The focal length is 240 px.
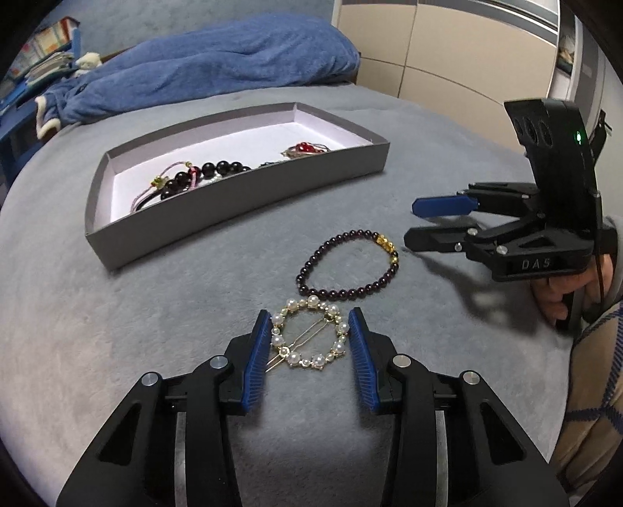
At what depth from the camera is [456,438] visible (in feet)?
0.156

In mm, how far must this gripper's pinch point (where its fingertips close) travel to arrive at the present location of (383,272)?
57

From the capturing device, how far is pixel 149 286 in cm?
12.5

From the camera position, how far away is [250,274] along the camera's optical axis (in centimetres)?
14.1

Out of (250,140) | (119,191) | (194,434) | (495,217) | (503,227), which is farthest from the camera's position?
(250,140)

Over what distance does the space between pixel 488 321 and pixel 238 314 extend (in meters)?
0.160

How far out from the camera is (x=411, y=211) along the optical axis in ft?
0.679

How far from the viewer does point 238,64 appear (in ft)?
2.207

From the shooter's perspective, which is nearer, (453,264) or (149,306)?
(149,306)

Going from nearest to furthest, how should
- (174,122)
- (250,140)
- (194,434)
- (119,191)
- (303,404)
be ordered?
(194,434)
(303,404)
(119,191)
(250,140)
(174,122)

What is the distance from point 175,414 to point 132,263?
11.9cm

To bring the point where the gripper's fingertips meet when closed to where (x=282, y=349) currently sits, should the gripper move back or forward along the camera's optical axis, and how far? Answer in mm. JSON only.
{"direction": "back", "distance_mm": 21}

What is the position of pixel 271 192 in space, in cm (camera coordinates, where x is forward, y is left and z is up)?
(18.0, 3.1, 5.1)

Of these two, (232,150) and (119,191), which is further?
(232,150)

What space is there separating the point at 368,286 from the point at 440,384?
0.077 meters

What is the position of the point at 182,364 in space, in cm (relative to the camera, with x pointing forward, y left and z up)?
(9.8, 6.4, -5.3)

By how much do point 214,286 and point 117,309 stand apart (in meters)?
0.068

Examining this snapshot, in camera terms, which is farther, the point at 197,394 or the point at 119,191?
the point at 119,191

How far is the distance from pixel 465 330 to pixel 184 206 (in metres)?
0.196

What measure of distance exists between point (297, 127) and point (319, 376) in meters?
0.337

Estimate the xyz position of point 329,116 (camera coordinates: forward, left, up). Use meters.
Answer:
(0.292, -0.025, 0.197)

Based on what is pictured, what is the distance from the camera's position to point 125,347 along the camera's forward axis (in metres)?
0.096

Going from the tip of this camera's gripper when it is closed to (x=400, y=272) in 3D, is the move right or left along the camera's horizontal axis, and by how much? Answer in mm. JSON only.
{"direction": "right", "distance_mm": 60}

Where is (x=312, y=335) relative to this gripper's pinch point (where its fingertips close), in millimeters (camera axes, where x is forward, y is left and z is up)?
(-13, 0, -5)

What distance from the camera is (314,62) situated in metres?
0.729

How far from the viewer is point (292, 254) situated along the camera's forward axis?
0.156 m

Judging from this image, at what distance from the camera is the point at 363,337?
3.66 inches
